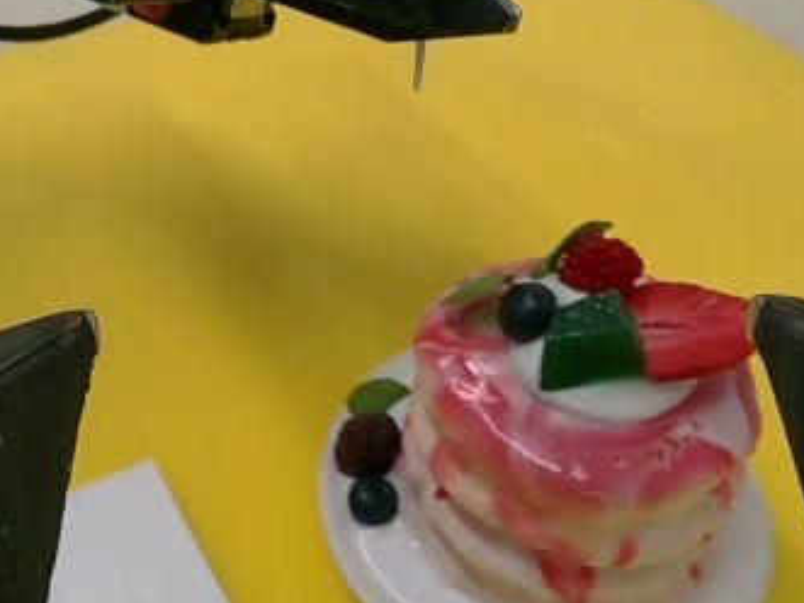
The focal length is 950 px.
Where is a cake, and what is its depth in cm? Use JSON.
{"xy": [576, 426], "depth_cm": 20.9}
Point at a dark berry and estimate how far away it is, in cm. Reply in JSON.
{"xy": [372, 438], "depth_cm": 26.5}
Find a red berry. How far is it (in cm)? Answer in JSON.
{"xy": [598, 263], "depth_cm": 22.8}
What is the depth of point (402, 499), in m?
0.26
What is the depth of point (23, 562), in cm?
8.0
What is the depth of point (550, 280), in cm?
23.3
